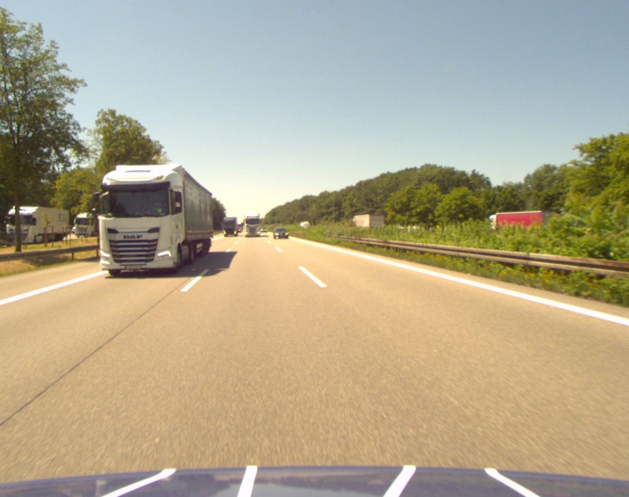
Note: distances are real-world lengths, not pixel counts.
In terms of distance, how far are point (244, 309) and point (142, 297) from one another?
3.40 m

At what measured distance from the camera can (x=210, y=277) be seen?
15.1m

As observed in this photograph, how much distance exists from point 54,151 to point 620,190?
40370mm

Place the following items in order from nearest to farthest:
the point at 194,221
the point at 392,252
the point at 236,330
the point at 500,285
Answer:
1. the point at 236,330
2. the point at 500,285
3. the point at 194,221
4. the point at 392,252

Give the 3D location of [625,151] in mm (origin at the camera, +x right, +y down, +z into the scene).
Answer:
(23034, -7440, 38752)

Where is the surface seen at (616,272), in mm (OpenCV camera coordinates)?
(5525, 430, 9615)

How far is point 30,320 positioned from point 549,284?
36.0 ft

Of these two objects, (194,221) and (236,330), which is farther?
(194,221)

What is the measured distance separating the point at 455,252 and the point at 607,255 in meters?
6.33

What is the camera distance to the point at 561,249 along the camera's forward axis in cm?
1233

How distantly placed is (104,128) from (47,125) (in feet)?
65.2

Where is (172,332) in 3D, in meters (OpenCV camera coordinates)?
(-2.32, 1.34, 7.27)

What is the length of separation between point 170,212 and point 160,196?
1.50 m

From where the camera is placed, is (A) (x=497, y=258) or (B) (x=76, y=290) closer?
(B) (x=76, y=290)

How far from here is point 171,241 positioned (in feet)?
49.3

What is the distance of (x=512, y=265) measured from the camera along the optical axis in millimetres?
13177

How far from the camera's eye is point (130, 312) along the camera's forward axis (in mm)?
9041

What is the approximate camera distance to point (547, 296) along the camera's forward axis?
1081 cm

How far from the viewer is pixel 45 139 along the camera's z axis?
2530cm

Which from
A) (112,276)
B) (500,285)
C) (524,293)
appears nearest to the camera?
(524,293)

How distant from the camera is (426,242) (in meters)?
19.6

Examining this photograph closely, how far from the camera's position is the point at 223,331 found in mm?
7401

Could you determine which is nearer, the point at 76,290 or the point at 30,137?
the point at 76,290
